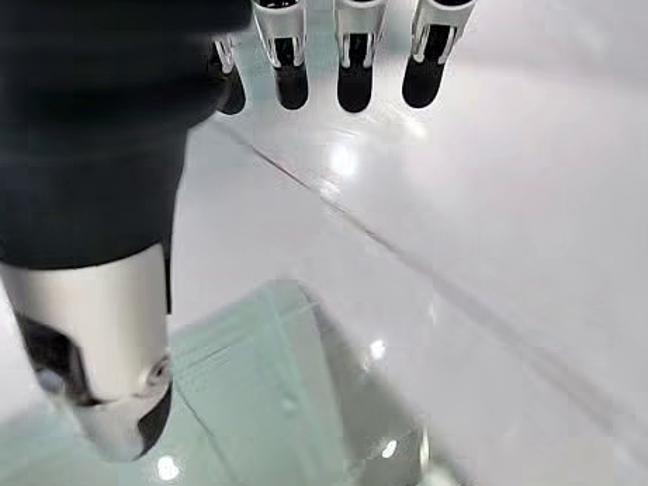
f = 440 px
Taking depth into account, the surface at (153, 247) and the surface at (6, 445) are 36.3 cm apart.
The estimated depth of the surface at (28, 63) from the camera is 4.9 cm.
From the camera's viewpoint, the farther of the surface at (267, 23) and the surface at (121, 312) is the surface at (267, 23).
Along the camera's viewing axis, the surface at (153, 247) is 6.7 cm out.
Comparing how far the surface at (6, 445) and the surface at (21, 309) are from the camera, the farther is the surface at (6, 445).
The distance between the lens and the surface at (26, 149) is 5.1 cm.
